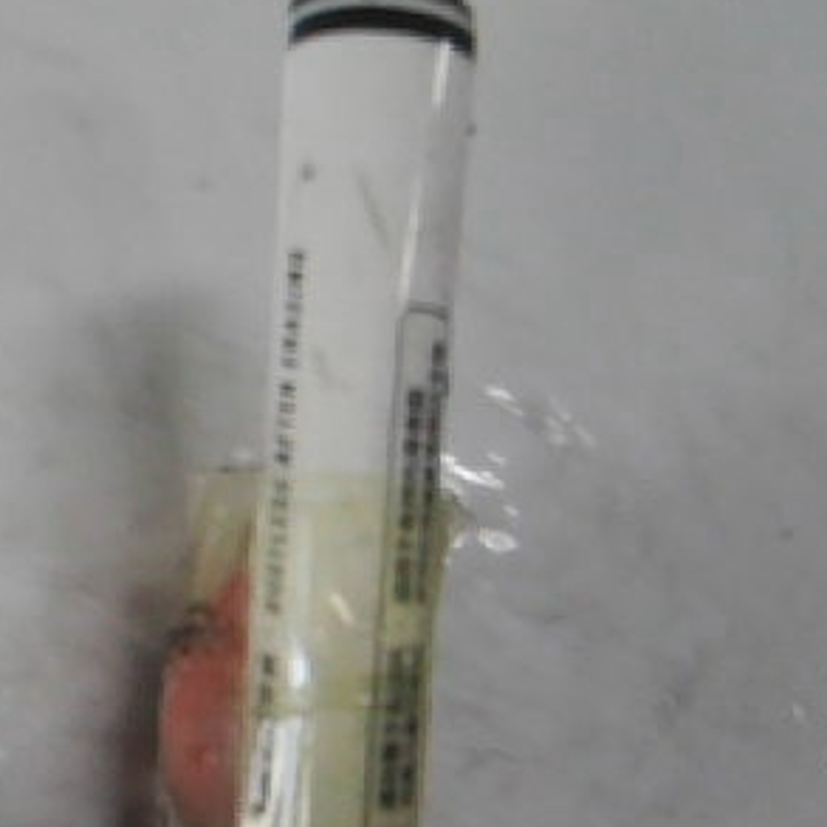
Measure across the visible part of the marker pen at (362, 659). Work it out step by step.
Physical size ≈ 1.3 cm
Edges: (248, 653), (431, 664)
Size in pixels = √((431 - 248)² + (664 - 653)²) = 183 px
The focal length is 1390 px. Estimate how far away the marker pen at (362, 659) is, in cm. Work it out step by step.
Distance = focal length · physical size / size in pixels = 1390 · 1.3 / 183 = 9.9 cm
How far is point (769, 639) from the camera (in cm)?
19.6
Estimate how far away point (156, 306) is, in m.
0.140
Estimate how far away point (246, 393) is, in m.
0.146
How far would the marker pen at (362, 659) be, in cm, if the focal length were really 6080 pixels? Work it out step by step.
Distance = focal length · physical size / size in pixels = 6080 · 1.3 / 183 = 43.2 cm
